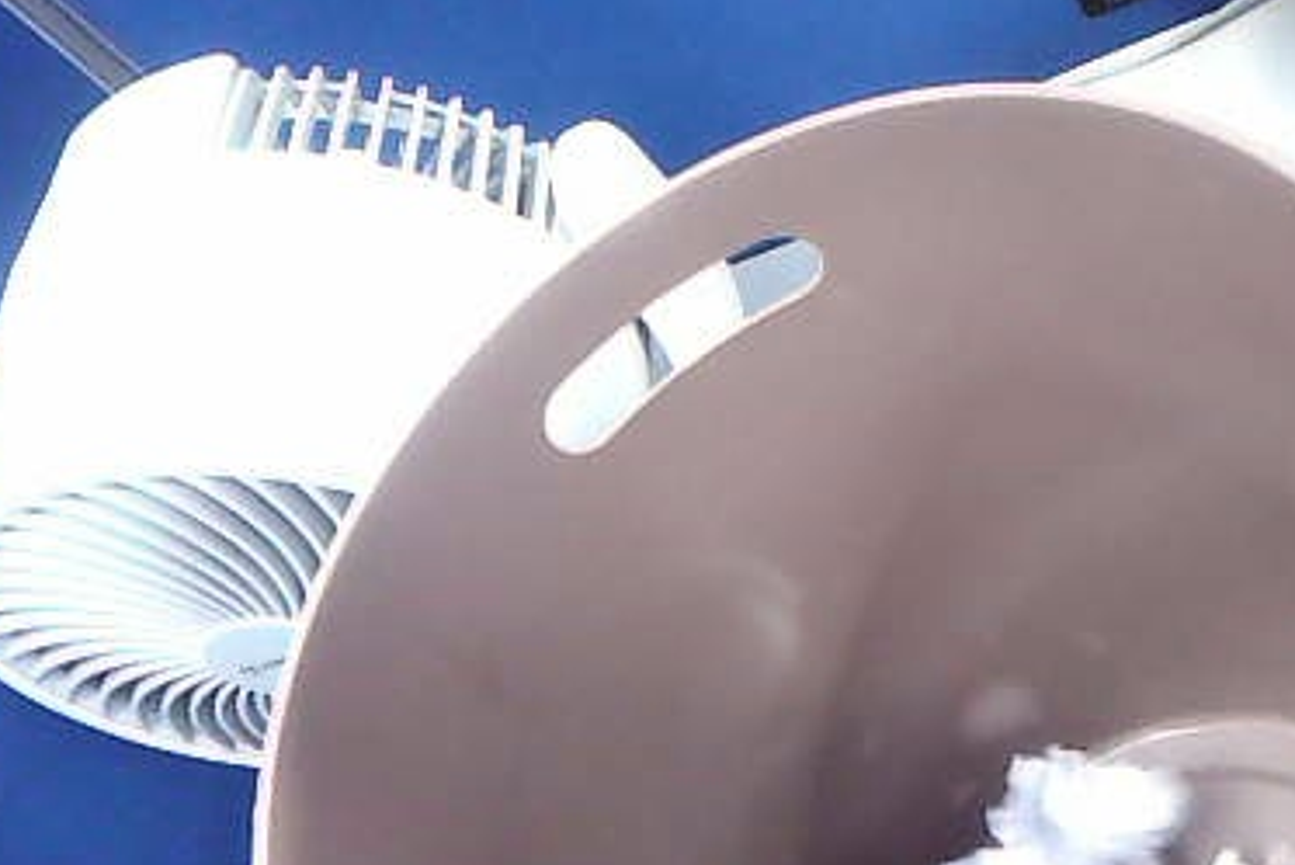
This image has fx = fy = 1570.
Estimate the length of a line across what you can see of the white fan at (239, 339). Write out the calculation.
Actual size: about 21.1 cm
Opposite edges: (3, 675), (417, 87)
Apparent size = sqrt((417 - 3)^2 + (675 - 87)^2) = 719 px
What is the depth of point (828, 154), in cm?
29.5
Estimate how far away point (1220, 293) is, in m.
0.288
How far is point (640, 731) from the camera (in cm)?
35.6
